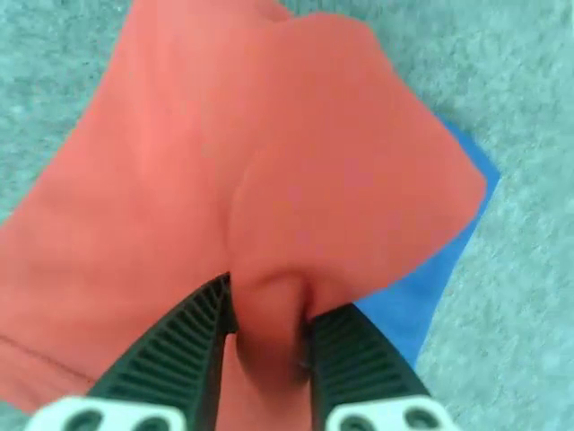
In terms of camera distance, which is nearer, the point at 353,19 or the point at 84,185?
the point at 84,185

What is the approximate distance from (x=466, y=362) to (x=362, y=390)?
169 millimetres

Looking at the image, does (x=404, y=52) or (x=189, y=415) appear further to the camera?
(x=404, y=52)

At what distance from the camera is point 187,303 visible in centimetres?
11.2

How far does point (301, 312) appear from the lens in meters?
0.118

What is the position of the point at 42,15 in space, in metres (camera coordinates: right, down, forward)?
(-0.108, -0.085, 0.171)

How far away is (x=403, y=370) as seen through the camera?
88 mm

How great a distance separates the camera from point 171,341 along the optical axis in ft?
0.316

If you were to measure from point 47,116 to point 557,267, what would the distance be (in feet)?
0.885

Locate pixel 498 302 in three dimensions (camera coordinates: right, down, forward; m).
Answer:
(0.112, 0.048, 0.225)

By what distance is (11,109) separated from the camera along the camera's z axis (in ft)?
0.562

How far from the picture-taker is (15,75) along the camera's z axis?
0.171 metres

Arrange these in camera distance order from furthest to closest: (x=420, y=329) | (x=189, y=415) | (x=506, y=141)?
1. (x=506, y=141)
2. (x=420, y=329)
3. (x=189, y=415)

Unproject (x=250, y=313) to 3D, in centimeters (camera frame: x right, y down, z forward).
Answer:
(-1.3, 2.9, 12.1)

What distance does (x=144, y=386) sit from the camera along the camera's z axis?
8.2 centimetres

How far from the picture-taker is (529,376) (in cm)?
23.3

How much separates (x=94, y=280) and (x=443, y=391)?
18.7cm

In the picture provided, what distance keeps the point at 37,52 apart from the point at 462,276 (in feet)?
0.752

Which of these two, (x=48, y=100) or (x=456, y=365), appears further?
(x=456, y=365)

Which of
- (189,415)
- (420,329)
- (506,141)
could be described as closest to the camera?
(189,415)

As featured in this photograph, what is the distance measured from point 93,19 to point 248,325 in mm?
148

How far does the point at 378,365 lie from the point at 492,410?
0.185 metres

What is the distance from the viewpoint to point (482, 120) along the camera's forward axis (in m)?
0.211
